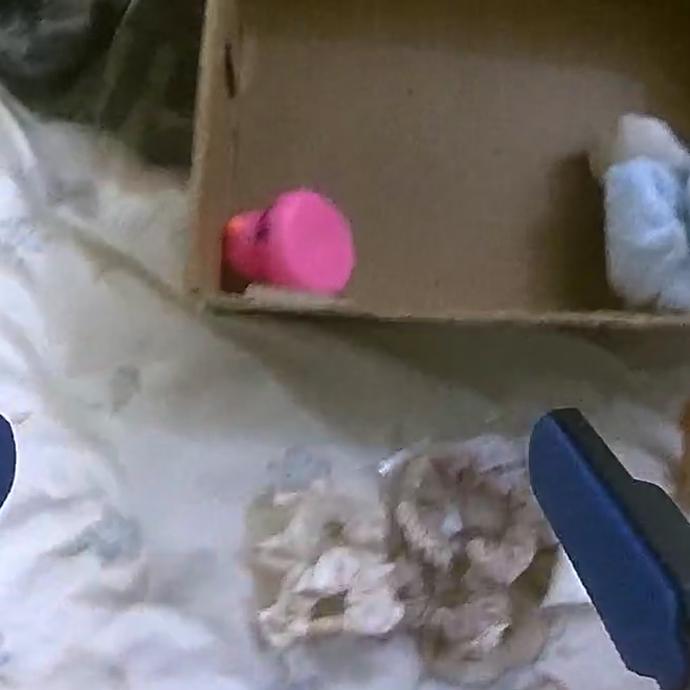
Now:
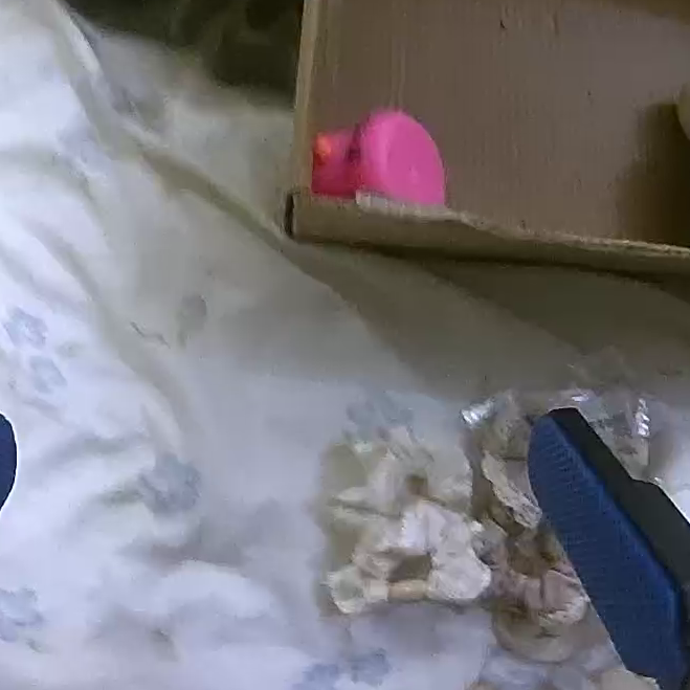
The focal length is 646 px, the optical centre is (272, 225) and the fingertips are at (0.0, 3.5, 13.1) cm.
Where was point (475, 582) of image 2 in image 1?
[388, 617]
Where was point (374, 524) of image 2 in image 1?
[294, 568]
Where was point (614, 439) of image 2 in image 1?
[520, 481]
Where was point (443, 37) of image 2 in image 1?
[351, 109]
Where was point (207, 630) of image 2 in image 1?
[156, 664]
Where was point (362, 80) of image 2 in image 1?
[272, 160]
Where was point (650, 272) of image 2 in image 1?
[557, 322]
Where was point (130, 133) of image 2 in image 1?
[62, 218]
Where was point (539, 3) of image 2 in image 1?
[447, 65]
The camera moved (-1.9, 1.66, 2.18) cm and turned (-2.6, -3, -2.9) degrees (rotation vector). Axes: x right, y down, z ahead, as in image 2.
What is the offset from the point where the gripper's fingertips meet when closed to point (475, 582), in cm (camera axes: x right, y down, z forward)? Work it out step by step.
Match in image 1: (388, 617)
Lens distortion: too large to triangulate
Depth by eye ≈ 16.4 cm
Right of the camera ≈ 6.1 cm
Down from the camera ≈ 10.6 cm
From the fingertips = (right, down, depth) - fingertips = (6.1, 10.6, 16.4) - (0.0, 3.5, 13.1) = (6.1, 7.1, 3.3) cm
Between the fingers? no
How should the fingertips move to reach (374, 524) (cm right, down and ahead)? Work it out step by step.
Match in image 1: (294, 568)
Lens distortion: too large to triangulate
Depth by eye ≈ 18.1 cm
Right of the camera ≈ 3.1 cm
Down from the camera ≈ 9.1 cm
From the fingertips = (right, down, depth) - fingertips = (3.1, 9.1, 18.1) - (0.0, 3.5, 13.1) = (3.1, 5.6, 5.0) cm
Between the fingers? no
